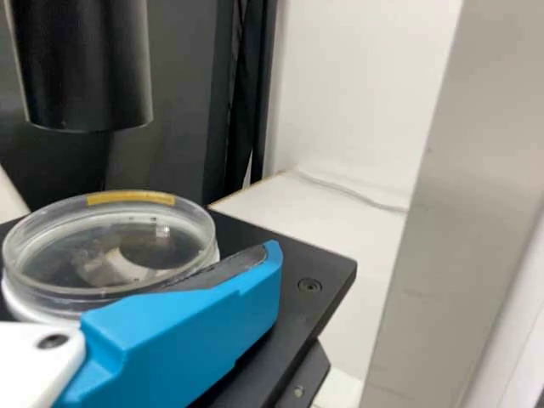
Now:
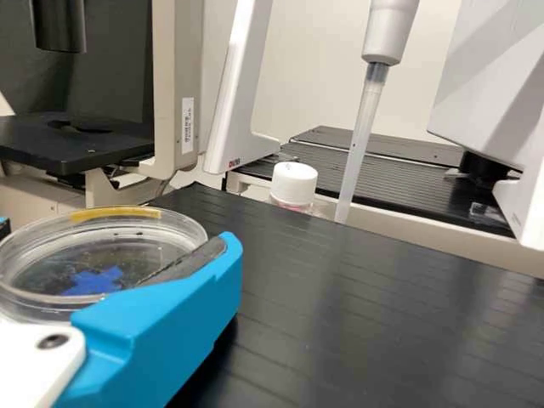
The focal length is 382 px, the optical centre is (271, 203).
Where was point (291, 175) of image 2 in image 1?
out of view
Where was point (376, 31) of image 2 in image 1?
out of view
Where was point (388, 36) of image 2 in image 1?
out of view
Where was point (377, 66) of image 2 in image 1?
out of view
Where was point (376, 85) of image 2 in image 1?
out of view
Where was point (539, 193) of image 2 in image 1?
out of view
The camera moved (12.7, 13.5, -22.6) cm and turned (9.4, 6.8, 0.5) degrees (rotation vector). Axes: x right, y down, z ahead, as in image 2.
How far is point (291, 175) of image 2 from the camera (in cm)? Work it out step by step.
In image 1: out of view, so can't triangulate
Estimated depth ≈ 31.2 cm
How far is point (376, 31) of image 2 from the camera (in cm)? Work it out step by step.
In image 1: out of view, so can't triangulate
Estimated depth ≈ 32.7 cm
